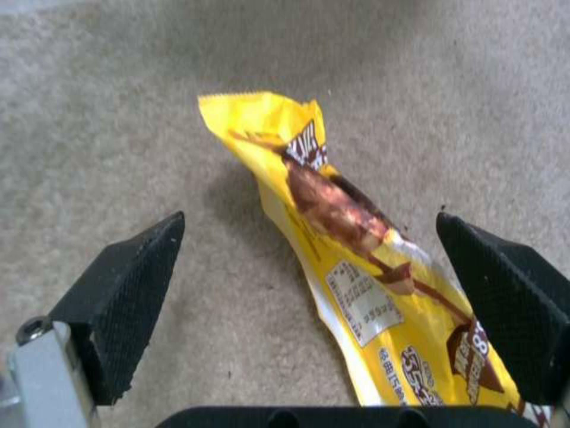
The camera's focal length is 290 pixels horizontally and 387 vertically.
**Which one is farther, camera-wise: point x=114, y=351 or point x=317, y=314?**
point x=317, y=314

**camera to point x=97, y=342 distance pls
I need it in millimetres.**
67

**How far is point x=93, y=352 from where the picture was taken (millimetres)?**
67

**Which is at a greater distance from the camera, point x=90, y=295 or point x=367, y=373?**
point x=367, y=373

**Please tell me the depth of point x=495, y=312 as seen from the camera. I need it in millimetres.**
89

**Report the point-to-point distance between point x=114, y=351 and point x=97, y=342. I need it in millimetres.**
7

